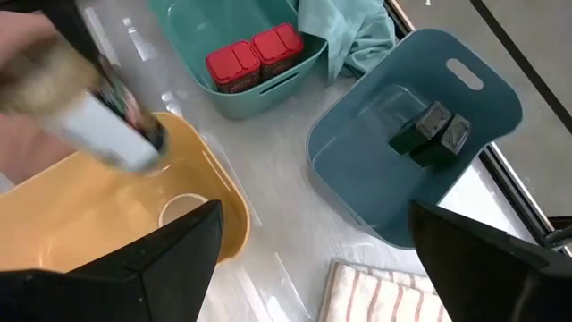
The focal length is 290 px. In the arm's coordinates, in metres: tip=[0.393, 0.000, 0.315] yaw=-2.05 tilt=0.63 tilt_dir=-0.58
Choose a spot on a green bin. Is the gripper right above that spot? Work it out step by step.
Green bin: at (236, 97)
Going straight down, the gripper lands at: (279, 234)
Error right in the picture ≈ -0.058 m
Error up in the picture ≈ 0.153 m
Picture right, in the arm's axes = (cos(yaw), sin(yaw)) = (cos(-2.05), sin(-2.05)) = (-0.461, -0.887)
Picture up, in the arm's axes = (-sin(yaw), cos(yaw)) = (0.887, -0.461)
Move = error right · picture right + error up · picture up = -0.058 · (-0.461, -0.887) + 0.153 · (0.887, -0.461) = (0.162, -0.019) m
Goal = tip + move = (0.393, 0.000) + (0.162, -0.019) = (0.555, -0.019) m
Distance to move = √(0.162² + (-0.019)²) = 0.163 m
Lined up (within 0.02 m)? 0.163 ≥ 0.02, so no
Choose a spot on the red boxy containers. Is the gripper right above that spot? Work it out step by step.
Red boxy containers: at (253, 55)
Going straight down, the gripper lands at: (279, 234)
Error right in the picture ≈ -0.042 m
Error up in the picture ≈ 0.230 m
Picture right, in the arm's axes = (cos(yaw), sin(yaw)) = (cos(-2.05), sin(-2.05)) = (-0.461, -0.887)
Picture up, in the arm's axes = (-sin(yaw), cos(yaw)) = (0.887, -0.461)
Move = error right · picture right + error up · picture up = -0.042 · (-0.461, -0.887) + 0.230 · (0.887, -0.461) = (0.223, -0.069) m
Goal = tip + move = (0.393, 0.000) + (0.223, -0.069) = (0.616, -0.069) m
Distance to move = √(0.223² + (-0.069)²) = 0.233 m
Lined up (within 0.02 m)? 0.233 ≥ 0.02, so no
